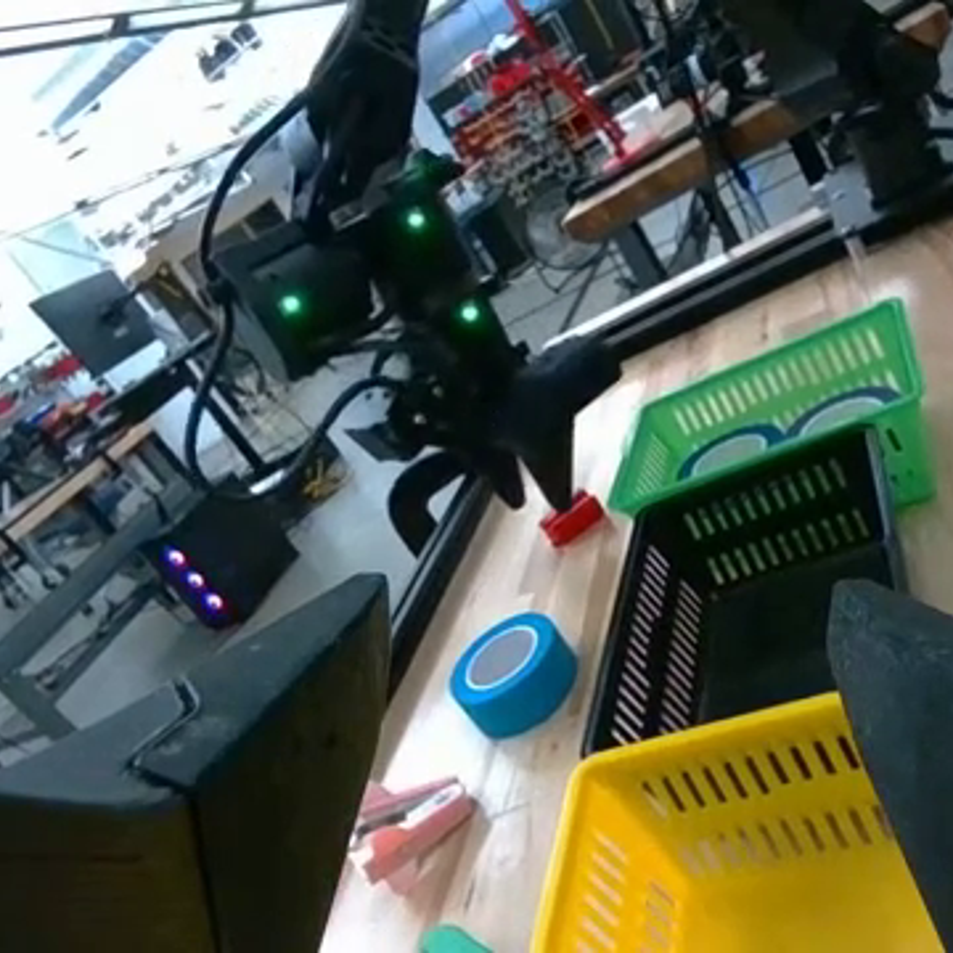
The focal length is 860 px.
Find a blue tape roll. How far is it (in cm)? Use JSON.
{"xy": [514, 673], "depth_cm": 40.8}
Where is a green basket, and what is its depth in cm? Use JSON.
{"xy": [848, 358], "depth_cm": 45.4}
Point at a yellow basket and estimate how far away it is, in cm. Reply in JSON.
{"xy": [726, 851], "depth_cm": 27.3}
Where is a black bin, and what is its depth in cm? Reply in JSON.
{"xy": [750, 544], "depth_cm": 39.6}
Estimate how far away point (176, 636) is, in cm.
350.4
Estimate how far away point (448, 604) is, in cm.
56.5
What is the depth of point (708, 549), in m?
0.404
